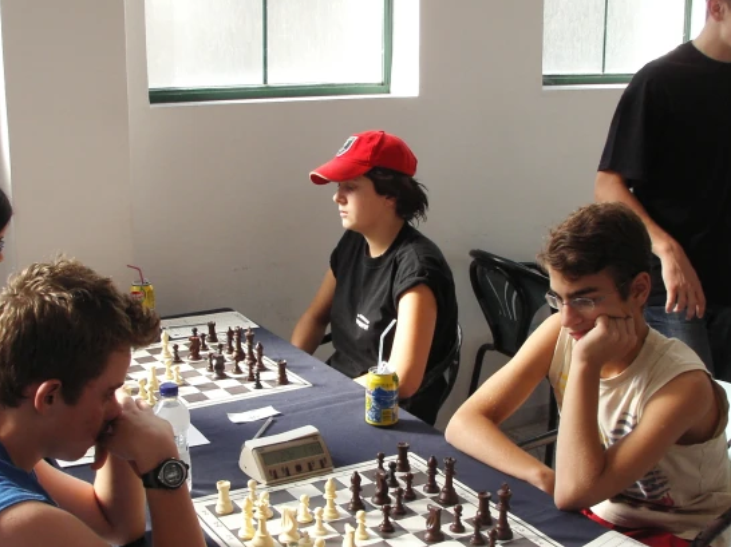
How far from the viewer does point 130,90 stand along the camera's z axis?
3.41 meters

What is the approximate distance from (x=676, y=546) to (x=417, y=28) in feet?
8.07

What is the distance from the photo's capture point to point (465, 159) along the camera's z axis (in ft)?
13.7

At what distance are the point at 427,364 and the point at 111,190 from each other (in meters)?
1.19

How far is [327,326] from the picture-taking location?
3.73m

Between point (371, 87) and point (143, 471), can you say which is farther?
point (371, 87)

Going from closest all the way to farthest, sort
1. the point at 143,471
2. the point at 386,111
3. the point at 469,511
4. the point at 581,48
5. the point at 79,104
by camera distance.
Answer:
1. the point at 143,471
2. the point at 469,511
3. the point at 79,104
4. the point at 386,111
5. the point at 581,48

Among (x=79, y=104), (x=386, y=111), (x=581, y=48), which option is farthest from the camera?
(x=581, y=48)

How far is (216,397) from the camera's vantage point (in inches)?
102

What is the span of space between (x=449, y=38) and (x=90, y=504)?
273 cm

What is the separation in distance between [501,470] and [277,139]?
199 cm

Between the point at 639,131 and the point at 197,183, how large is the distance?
5.06 feet

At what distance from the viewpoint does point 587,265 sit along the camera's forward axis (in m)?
2.01

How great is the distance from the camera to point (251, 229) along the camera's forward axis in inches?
148

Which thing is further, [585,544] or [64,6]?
[64,6]

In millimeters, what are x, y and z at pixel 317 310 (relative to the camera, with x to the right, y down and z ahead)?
(-160, 126, 3401)

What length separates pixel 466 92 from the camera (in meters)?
4.11

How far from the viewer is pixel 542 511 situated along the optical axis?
1.90 metres

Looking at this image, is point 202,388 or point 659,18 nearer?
point 202,388

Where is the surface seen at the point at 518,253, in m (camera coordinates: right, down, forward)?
(0.67, -0.09, 4.43)

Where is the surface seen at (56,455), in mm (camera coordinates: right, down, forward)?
(-460, 271, 1491)

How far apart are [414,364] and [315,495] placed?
0.80m

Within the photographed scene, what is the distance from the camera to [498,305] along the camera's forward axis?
158 inches
